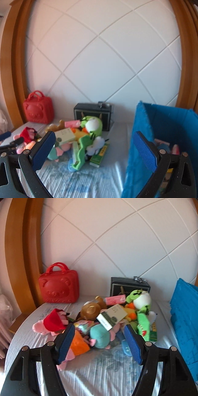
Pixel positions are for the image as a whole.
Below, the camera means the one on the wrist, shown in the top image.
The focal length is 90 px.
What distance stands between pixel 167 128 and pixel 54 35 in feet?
3.535

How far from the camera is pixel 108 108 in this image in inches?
25.95

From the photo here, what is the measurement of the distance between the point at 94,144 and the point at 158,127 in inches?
15.66

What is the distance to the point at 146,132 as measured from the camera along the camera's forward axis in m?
0.244

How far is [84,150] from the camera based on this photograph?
1.228ft

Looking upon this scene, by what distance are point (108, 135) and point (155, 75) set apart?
58.1 cm

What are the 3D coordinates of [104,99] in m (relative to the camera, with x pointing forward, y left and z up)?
(0.736, -0.041, -0.003)

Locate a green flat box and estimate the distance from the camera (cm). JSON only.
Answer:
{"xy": [100, 154], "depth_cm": 41.7}

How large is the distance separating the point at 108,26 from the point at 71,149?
86.7 cm

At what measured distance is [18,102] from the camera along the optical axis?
2.280 ft

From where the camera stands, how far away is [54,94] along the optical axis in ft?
2.505

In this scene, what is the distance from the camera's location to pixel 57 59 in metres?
0.662

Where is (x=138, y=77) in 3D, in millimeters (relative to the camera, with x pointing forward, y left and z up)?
(654, -301, 163)

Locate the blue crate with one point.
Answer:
[172, 144]

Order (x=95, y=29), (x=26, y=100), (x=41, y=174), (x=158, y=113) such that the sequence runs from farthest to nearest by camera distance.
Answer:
1. (x=26, y=100)
2. (x=95, y=29)
3. (x=158, y=113)
4. (x=41, y=174)

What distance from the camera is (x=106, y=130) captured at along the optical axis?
2.208ft

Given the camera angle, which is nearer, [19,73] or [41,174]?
[41,174]

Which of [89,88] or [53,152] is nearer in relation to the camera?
[53,152]

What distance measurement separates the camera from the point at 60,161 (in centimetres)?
39.2
